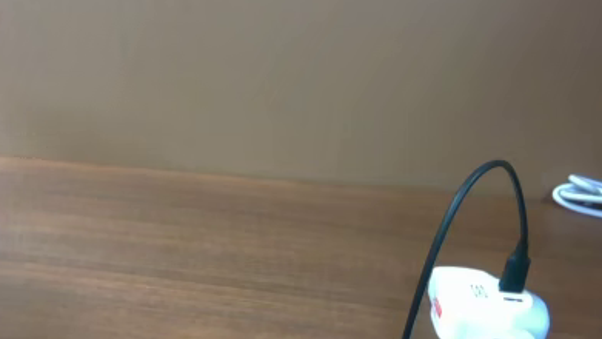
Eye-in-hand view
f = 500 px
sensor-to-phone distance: phone not visible
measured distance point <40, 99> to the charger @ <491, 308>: 0.560 meters
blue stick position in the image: not in view
